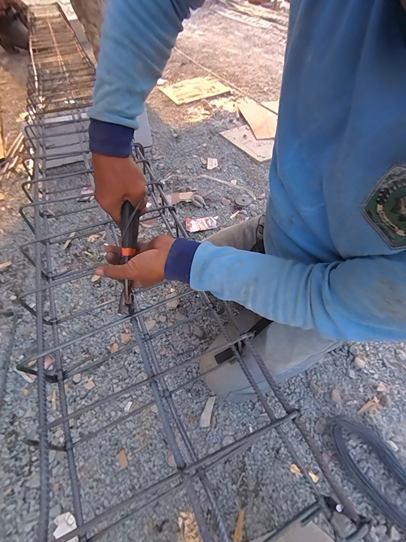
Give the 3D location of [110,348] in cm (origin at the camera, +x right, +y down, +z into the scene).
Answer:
(-26.9, 22.5, 70.1)

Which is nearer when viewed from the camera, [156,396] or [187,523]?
[156,396]

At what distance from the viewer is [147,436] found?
0.59 m

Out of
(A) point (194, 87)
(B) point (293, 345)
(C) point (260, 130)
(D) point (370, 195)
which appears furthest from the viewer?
(A) point (194, 87)

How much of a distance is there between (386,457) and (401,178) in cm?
65.8

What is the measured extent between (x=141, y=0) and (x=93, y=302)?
73.6cm

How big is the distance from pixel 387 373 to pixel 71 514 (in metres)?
0.82

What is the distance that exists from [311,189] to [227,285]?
16.0 centimetres

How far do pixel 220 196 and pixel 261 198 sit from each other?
0.18 m

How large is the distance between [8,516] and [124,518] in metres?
0.25

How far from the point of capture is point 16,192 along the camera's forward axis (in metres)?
1.11

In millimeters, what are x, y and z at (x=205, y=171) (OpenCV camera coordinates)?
(13, -502, 1220)

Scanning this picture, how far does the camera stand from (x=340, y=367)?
26.15 inches

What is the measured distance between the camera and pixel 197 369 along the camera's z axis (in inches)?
26.41

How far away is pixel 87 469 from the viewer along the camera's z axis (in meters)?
0.55

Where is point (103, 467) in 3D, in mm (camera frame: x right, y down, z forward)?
(-229, 450, 553)

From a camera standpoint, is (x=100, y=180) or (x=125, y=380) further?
(x=125, y=380)

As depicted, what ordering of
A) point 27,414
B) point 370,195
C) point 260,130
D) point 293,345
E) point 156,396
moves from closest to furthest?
1. point 370,195
2. point 156,396
3. point 293,345
4. point 27,414
5. point 260,130

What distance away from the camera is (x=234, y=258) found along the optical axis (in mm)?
338

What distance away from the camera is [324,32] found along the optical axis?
19.1 cm

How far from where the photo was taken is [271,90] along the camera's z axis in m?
1.84

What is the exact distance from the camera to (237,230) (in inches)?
25.61

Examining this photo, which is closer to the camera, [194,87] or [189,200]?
[189,200]
